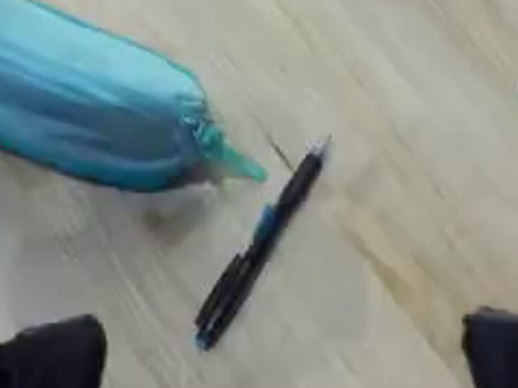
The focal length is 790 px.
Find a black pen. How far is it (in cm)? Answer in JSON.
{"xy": [261, 248], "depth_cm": 45.0}
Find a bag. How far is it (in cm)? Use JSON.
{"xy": [1, 68], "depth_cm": 38.6}
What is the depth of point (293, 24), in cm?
49.5
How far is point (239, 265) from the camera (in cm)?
44.7
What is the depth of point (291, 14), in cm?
49.6
